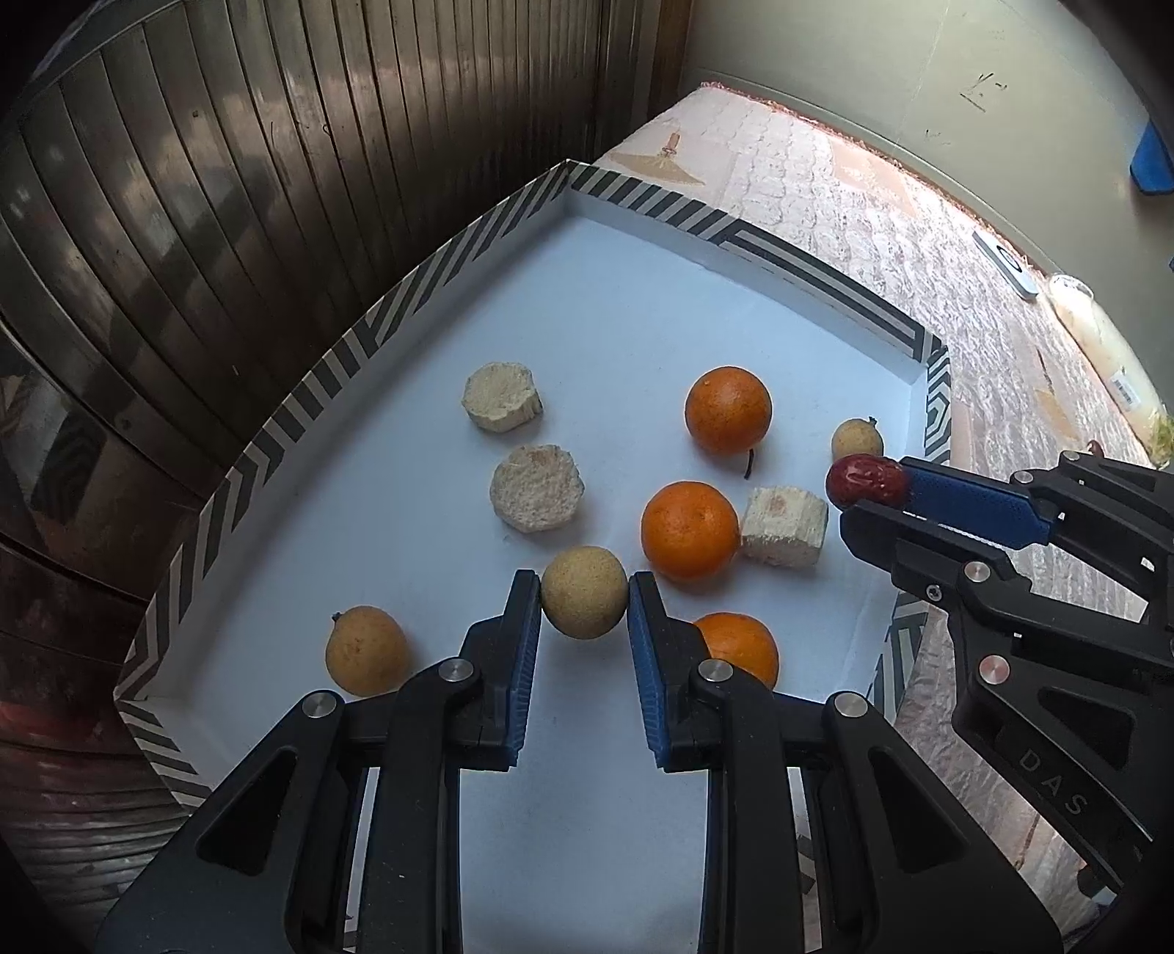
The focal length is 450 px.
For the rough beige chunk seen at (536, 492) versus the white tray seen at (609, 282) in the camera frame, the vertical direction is down.
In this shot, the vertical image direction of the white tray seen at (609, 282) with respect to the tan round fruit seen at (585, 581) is up.
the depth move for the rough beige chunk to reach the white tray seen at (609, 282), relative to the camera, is farther
